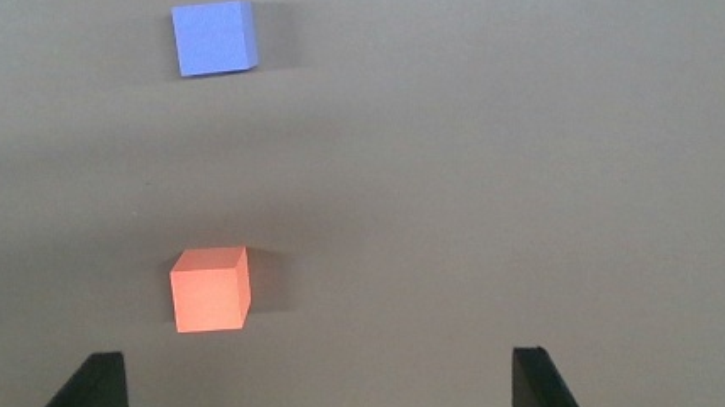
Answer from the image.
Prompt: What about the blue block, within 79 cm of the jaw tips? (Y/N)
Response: Y

